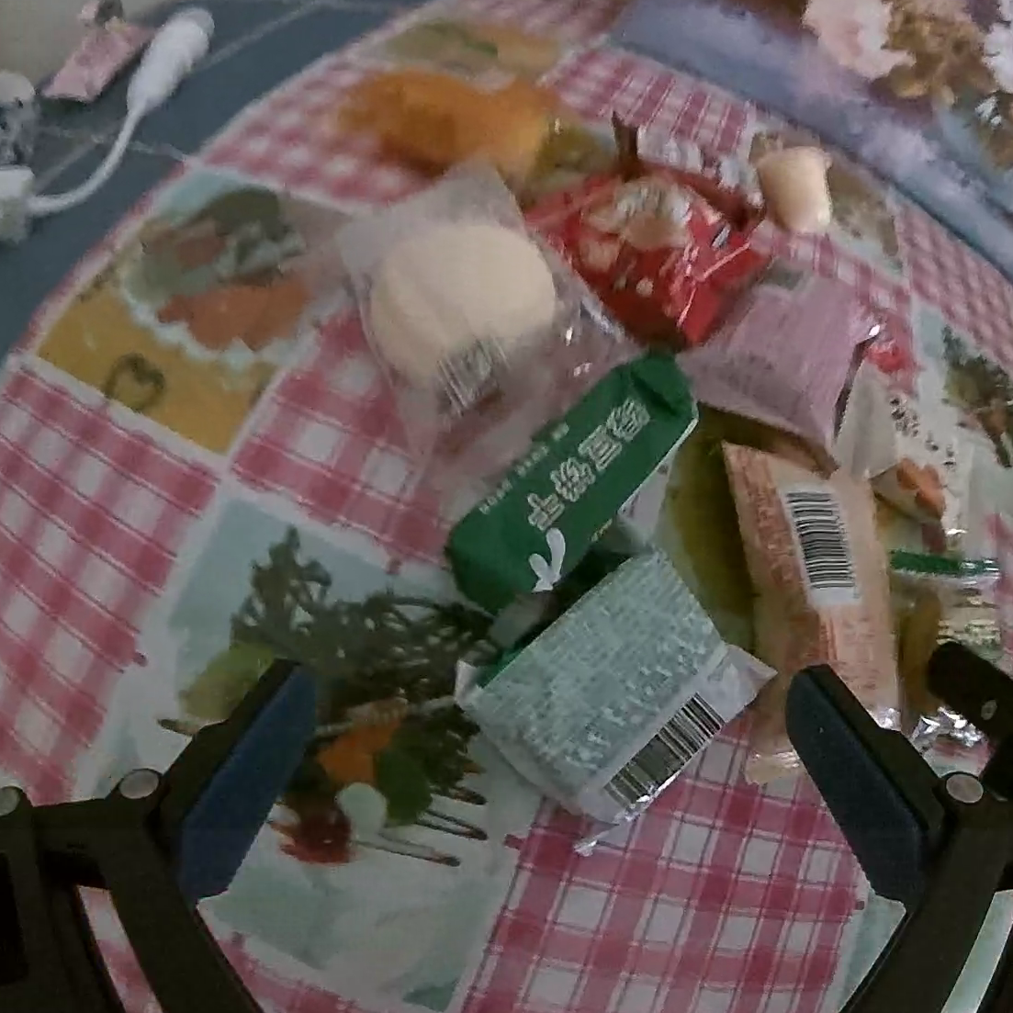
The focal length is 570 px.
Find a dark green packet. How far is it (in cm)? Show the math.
Location: (584, 467)
Edges: (465, 597), (682, 370)
Size in pixels = sqrt((682 - 465)**2 + (597 - 370)**2) = 314 px
Real size ~ 7.8 cm
Depth = focal length * real size / size in pixels = 570 * 7.8 / 314 = 14.2 cm
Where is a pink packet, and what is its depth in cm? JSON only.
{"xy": [813, 577], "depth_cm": 14.6}
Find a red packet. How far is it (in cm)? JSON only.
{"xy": [648, 256], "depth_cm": 17.8}
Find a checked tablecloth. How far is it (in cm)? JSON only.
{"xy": [77, 495], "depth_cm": 14.1}
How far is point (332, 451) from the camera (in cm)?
16.6
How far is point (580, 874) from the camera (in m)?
0.13
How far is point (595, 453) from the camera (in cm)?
13.4
